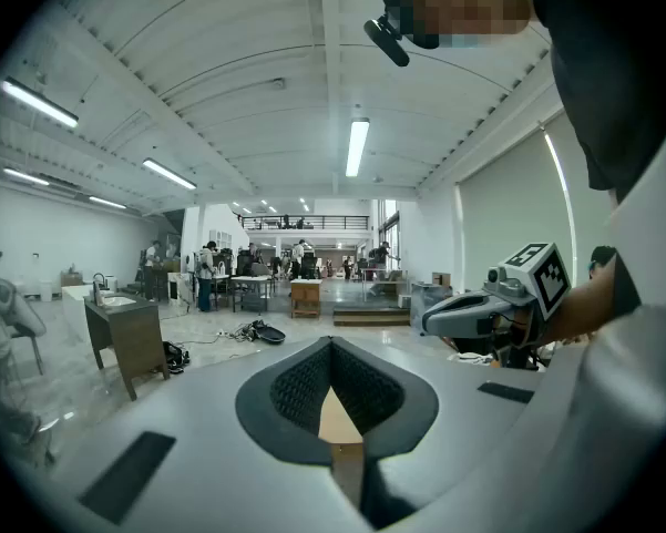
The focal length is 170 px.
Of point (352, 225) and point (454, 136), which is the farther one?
point (352, 225)

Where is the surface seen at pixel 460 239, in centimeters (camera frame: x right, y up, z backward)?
(220.9, 43.4, -248.6)

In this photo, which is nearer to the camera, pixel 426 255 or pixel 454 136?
pixel 454 136

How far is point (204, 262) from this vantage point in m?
3.078

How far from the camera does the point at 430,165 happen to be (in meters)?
2.577

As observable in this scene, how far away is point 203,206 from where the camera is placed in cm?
361.0

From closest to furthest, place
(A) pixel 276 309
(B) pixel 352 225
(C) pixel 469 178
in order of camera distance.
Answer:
(C) pixel 469 178 → (A) pixel 276 309 → (B) pixel 352 225

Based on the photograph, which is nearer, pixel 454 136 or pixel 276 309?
pixel 454 136

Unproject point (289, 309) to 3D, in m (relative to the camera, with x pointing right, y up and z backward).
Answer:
(-1.024, -1.040, -3.865)

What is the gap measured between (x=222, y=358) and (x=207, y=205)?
422.2 centimetres

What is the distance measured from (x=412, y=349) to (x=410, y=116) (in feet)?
10.053

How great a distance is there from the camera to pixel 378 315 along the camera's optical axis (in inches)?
133.60

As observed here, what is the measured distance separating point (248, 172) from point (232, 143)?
0.929 meters

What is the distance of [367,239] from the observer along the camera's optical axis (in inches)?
214.91

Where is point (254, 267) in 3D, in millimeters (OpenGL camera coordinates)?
(-1995, -42, -4001)

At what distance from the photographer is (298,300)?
3.432 metres

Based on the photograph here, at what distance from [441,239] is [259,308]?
420.8 cm

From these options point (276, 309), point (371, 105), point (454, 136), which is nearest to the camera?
point (371, 105)

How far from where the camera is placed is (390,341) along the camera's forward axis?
239.4 centimetres

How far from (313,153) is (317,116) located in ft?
2.588

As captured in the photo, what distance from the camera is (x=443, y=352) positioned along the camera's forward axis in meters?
1.910

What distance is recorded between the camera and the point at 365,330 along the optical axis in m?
2.874

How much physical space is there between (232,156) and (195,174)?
46.94 inches
